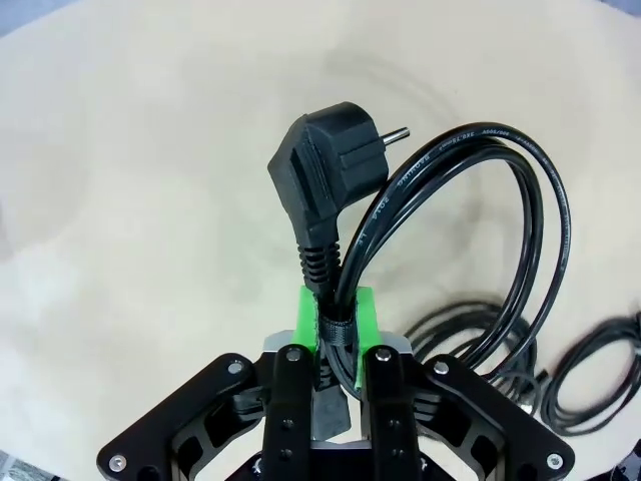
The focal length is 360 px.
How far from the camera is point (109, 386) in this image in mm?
303

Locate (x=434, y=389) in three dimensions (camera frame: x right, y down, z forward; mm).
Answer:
(33, 41, 97)

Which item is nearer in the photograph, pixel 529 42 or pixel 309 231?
pixel 309 231

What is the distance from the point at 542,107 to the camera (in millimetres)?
205

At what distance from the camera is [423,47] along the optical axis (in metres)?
0.196

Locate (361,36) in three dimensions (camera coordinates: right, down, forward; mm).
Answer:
(24, -130, 196)

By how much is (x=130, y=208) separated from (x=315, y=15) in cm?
18.4

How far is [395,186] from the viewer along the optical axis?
4.93 inches

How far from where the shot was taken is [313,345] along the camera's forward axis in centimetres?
11.6

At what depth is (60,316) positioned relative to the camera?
0.276 metres

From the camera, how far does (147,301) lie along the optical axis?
0.871 feet

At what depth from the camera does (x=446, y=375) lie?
10.0cm

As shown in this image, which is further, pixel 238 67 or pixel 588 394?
pixel 588 394

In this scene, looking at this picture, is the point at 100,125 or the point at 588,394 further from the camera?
the point at 588,394

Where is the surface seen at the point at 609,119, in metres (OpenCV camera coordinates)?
(0.222, -0.099, 0.203)

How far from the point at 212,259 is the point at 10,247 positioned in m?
0.220

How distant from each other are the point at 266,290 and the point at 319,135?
0.539 feet

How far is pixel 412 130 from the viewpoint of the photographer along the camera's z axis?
21.6cm

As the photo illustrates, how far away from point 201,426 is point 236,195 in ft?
0.558

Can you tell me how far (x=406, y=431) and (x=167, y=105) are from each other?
0.753 feet

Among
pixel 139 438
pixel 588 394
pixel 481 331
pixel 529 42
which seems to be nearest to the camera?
pixel 139 438

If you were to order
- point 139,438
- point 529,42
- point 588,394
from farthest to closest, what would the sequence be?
point 588,394 > point 529,42 > point 139,438

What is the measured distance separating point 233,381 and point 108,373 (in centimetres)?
28.4
